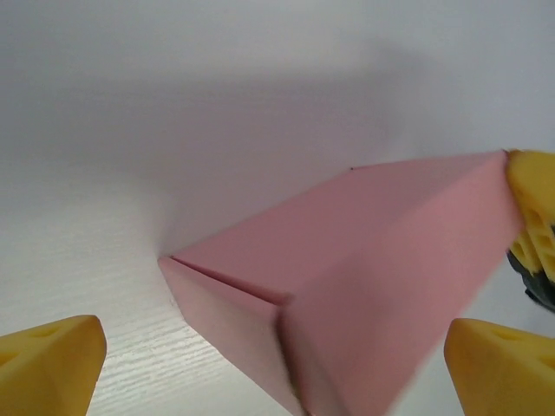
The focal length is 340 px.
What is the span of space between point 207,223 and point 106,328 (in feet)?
0.228

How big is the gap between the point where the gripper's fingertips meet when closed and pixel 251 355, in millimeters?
28

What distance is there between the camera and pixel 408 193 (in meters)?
0.147

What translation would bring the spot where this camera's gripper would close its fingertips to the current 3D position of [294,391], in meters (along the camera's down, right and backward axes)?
(0.019, 0.004, -0.005)

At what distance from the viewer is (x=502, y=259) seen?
15.5 centimetres

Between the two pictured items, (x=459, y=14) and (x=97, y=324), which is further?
(x=459, y=14)

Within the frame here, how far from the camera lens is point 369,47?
259mm

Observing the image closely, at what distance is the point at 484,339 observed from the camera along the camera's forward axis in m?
0.078

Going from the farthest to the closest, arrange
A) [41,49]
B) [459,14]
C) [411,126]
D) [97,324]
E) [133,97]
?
[459,14], [411,126], [133,97], [41,49], [97,324]

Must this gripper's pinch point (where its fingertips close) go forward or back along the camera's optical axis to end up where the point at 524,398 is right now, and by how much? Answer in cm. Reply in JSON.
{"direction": "back", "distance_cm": 2.7}

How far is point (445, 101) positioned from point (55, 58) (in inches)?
12.72

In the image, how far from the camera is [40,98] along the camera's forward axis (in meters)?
0.138

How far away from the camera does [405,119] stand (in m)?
0.291

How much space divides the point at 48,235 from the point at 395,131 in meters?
0.254

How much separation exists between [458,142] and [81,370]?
0.372 metres

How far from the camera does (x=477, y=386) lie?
8.1 cm

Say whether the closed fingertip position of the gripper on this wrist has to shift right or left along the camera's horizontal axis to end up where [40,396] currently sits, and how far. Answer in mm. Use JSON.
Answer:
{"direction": "left", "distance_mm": 50}

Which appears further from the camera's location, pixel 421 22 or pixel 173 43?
pixel 421 22

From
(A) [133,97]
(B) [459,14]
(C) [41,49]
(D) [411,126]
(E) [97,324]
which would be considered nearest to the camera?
(E) [97,324]

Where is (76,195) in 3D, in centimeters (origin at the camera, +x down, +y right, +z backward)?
(-0.6, -8.7, -14.8)

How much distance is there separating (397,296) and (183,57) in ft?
0.495

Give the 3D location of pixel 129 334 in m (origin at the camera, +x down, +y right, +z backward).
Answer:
(0.061, -0.070, -0.163)

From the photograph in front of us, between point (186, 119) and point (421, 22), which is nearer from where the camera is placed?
point (186, 119)

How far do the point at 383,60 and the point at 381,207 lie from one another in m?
0.181

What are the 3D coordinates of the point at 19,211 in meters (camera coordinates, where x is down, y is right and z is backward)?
(0.001, -0.103, -0.136)

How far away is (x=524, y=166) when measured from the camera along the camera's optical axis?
162 mm

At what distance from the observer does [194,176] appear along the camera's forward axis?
0.590 ft
